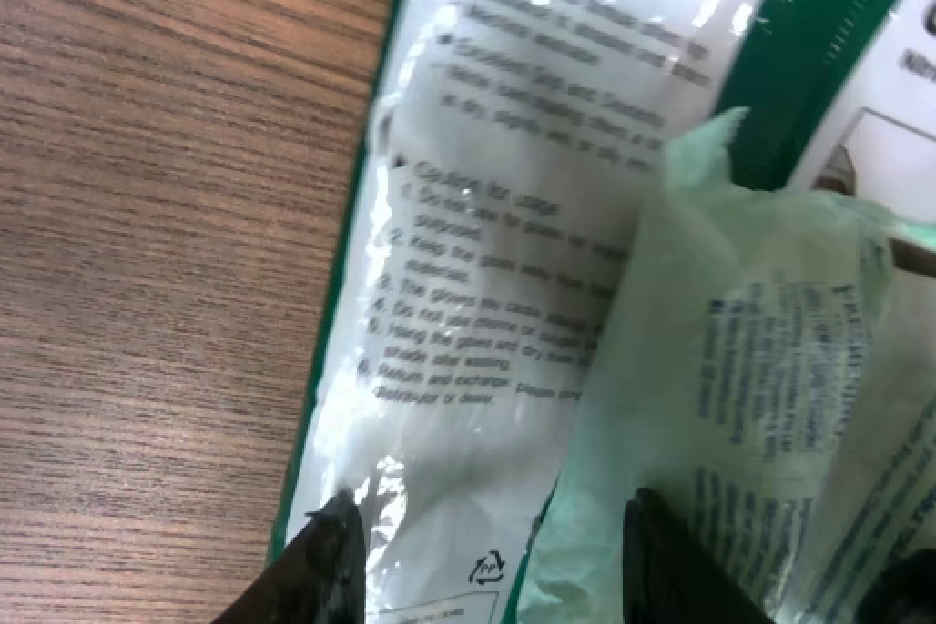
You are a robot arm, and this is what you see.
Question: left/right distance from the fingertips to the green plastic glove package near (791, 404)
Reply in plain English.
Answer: From here, 3.7 centimeters to the right.

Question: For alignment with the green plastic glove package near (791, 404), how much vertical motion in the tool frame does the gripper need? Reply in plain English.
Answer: A correction of 2.8 centimeters up.

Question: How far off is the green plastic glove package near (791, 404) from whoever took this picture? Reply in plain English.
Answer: The depth is 7.6 centimeters.

